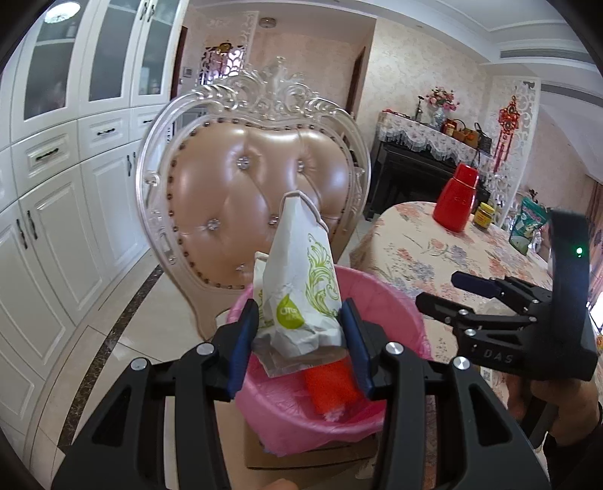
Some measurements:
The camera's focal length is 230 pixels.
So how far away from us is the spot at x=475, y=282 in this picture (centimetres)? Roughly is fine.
19 cm
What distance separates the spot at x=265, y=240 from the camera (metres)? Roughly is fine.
0.48 m
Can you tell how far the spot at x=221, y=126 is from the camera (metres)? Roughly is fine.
0.38 m
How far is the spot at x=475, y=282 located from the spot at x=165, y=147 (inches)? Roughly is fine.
19 in
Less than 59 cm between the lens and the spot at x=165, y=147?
Yes
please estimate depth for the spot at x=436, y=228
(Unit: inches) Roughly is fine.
26 in
